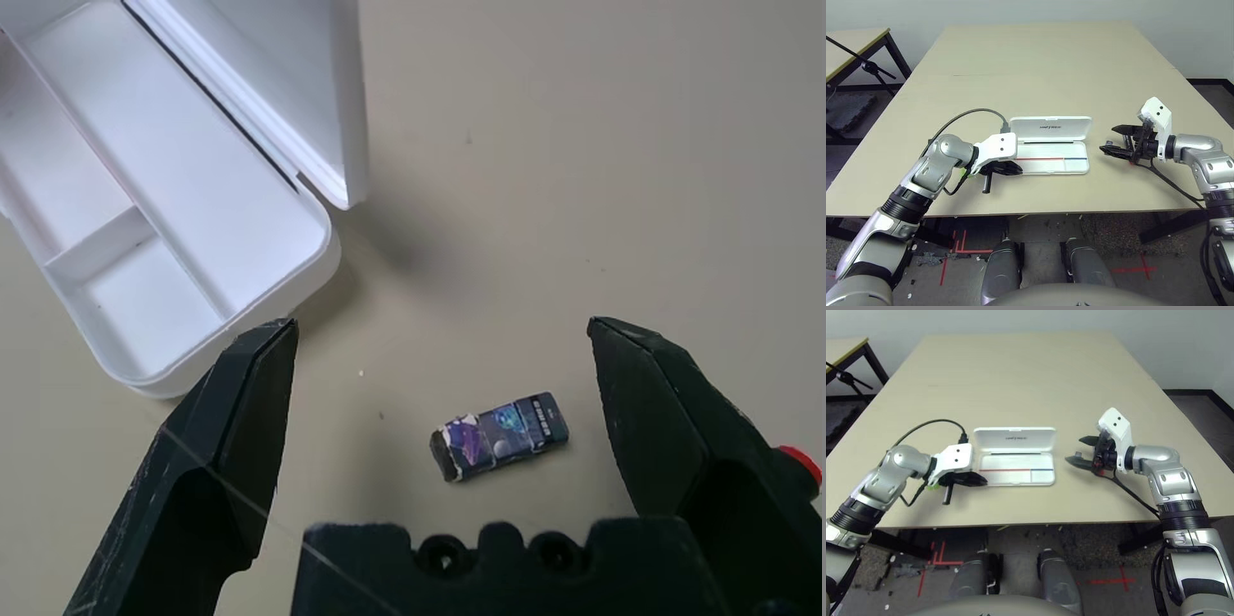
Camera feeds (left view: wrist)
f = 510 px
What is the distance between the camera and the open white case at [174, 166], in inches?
Roughly 8.4 in.

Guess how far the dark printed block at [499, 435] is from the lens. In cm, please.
Roughly 15.2 cm.

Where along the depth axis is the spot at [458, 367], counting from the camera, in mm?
Roughly 179 mm.

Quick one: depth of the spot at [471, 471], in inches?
Roughly 5.8 in.

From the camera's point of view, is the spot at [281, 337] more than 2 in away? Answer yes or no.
Yes.

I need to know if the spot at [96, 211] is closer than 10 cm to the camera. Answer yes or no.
No.

